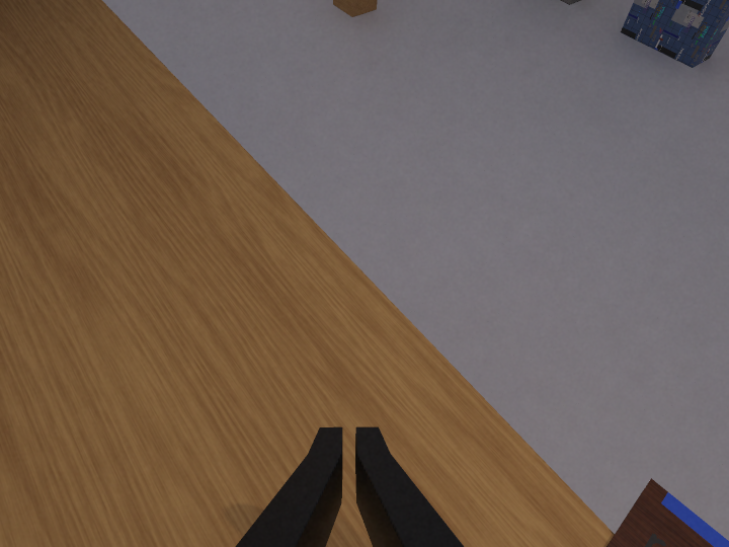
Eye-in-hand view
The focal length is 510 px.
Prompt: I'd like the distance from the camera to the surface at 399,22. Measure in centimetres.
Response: Around 256.2 centimetres.

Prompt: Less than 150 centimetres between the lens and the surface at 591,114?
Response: no

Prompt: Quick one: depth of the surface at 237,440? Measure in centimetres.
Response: 31.9 centimetres.

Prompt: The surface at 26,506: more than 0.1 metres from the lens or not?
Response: yes

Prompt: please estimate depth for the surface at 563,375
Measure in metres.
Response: Close to 1.377 metres.

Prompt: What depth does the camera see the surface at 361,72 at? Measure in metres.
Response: It's roughly 2.265 metres from the lens.

